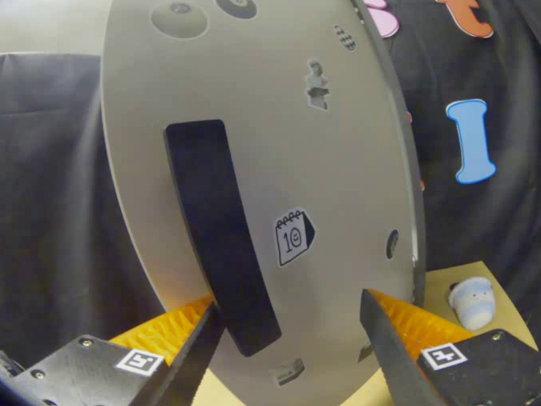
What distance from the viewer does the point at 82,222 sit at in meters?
0.52

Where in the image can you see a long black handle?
(219,233)

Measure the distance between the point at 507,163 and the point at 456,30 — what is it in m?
0.51

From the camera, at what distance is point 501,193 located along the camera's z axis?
0.59 m

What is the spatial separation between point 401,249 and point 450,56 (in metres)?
0.69

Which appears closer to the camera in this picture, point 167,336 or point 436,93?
point 167,336

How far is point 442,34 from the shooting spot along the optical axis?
0.50 m

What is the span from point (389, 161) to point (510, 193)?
67.9 centimetres

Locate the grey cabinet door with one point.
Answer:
(271, 136)

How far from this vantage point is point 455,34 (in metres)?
0.48

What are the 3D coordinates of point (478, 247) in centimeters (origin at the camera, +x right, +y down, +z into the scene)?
(69.5, 18.3, 67.5)

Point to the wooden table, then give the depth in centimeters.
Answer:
[500,290], 50.2 centimeters

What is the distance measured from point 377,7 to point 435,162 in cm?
59.8

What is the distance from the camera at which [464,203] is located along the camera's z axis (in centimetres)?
65.6

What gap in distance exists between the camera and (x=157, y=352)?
84mm

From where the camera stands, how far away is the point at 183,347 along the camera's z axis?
0.09m

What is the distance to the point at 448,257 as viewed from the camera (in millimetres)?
727

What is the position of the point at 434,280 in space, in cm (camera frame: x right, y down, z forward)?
(53.2, 30.1, 71.2)

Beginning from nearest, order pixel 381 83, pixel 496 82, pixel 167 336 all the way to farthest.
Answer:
pixel 167 336, pixel 381 83, pixel 496 82

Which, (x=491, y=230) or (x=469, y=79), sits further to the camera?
(x=491, y=230)
